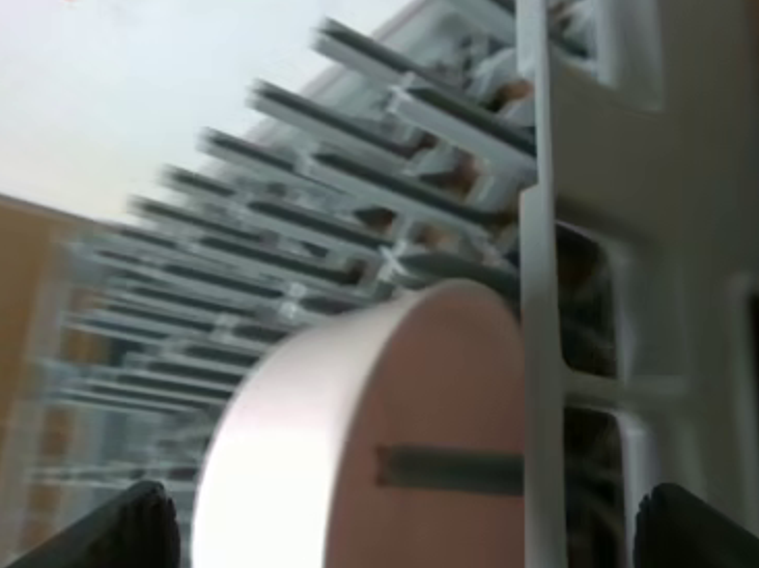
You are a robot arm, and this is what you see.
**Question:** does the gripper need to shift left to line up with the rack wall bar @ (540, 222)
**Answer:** no

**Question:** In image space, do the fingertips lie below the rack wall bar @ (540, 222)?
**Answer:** Yes.

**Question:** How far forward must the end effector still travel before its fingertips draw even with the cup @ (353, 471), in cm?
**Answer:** Something like 3.1 cm.

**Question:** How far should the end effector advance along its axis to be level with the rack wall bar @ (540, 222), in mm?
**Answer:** 53 mm.

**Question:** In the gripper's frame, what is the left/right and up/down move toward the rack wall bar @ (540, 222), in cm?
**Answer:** It's 2.9 cm to the right and 2.5 cm up.

